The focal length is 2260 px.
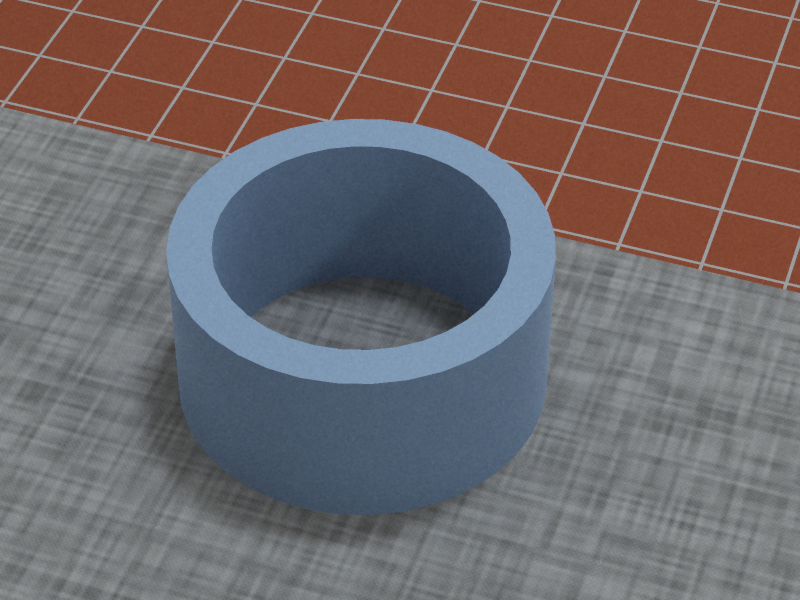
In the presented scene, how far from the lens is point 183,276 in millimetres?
566

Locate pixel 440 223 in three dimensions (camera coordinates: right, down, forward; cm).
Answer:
(1.1, -2.1, 61.3)

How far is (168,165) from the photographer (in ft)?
2.196

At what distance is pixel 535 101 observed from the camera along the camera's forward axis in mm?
1646

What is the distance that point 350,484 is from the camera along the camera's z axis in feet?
1.853

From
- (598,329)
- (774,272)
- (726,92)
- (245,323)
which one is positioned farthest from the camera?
(726,92)

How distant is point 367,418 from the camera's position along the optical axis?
548 millimetres

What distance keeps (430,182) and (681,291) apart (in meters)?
0.081

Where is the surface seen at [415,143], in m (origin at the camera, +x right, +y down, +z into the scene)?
(0.004, -0.042, 0.603)

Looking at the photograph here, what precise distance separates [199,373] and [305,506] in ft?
0.142

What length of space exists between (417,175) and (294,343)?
7.7cm

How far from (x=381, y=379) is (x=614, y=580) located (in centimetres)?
7.8

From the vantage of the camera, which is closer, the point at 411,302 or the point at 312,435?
the point at 312,435

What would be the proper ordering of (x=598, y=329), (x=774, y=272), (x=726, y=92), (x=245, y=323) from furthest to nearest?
(x=726, y=92) → (x=774, y=272) → (x=598, y=329) → (x=245, y=323)

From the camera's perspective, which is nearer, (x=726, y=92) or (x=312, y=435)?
(x=312, y=435)

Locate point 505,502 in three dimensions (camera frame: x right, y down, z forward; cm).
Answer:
(2.7, 5.2, 57.6)

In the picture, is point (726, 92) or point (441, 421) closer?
point (441, 421)

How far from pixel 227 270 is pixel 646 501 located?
125 mm

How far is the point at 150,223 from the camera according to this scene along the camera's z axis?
651mm

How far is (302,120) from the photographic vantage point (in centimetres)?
163.0

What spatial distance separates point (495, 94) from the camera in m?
1.652

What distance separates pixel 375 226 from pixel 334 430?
0.088 m

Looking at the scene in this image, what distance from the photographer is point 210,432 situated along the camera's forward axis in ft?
1.899
